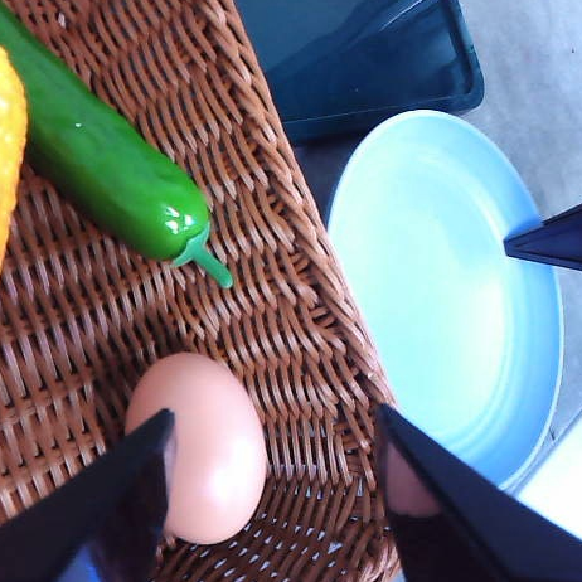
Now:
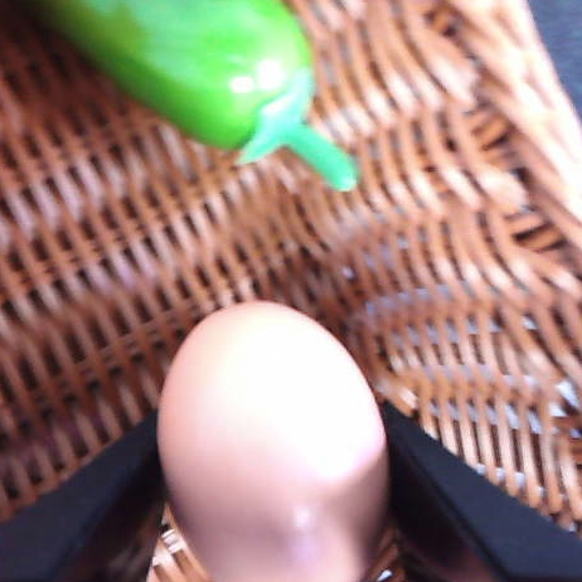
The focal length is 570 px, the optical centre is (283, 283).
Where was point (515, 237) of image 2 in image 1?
[314, 320]
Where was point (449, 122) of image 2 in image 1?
[281, 257]
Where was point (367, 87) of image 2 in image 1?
[237, 234]
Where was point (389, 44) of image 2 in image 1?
[251, 214]
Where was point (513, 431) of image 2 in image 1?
[311, 438]
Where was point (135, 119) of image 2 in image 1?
[91, 234]
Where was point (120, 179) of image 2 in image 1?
[76, 271]
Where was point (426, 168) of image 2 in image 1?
[269, 280]
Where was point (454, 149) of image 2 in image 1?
[283, 271]
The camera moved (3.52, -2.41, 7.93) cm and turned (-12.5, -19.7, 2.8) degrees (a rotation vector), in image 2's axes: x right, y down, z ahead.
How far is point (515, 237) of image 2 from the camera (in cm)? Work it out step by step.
Match in image 1: (314, 320)
Lens distortion: small
With the camera's turn undone = (314, 320) rotated by (12.5, 19.7, -2.8) degrees = (524, 185)
Disparity in y = 185 − 237 = -52 px
Pixels from centre = 185 − 283 = -98 px
Depth = (focal length × move down − pixels from centre × move ahead) ÷ disparity = (570 × (-2.41) − (-98) × 7.93) ÷ (-52) = (-1373.7 − (-777.14)) ÷ (-52) = -596.56 ÷ (-52) = 11.5 cm
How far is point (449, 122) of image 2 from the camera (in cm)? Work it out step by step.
Match in image 1: (281, 257)
Lens distortion: small
With the camera's turn undone = (281, 257) rotated by (12.5, 19.7, -2.8) degrees = (485, 117)
Disparity in x = 485 − 449 = 36 px
Pixels from centre = 485 − 283 = 202 px
Depth = (focal length × move right − pixels from centre × move ahead) ÷ disparity = (570 × 3.52 − 202 × 7.93) ÷ 36 = (2006.4 − 1601.86) ÷ 36 = 404.54 ÷ 36 = 11.2 cm
